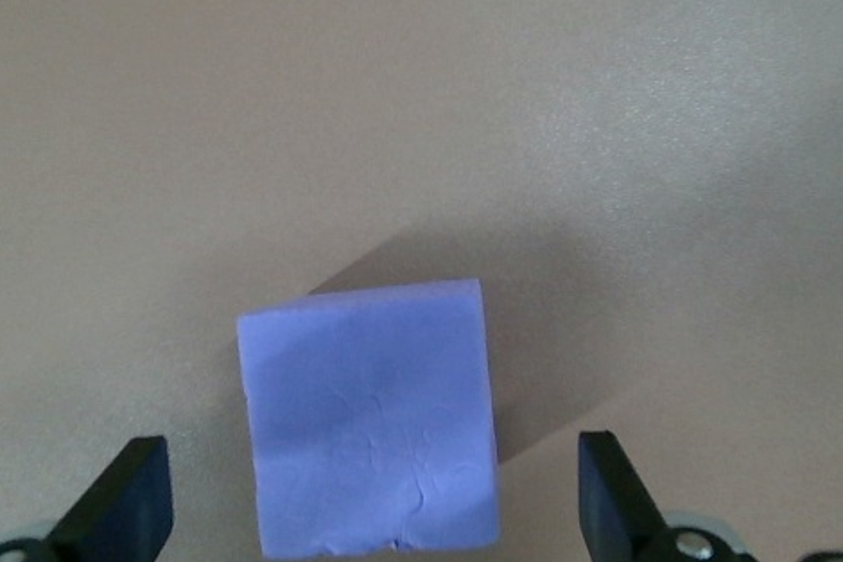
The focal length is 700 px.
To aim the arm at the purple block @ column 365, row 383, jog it 0.003 m left and 0.013 m up.
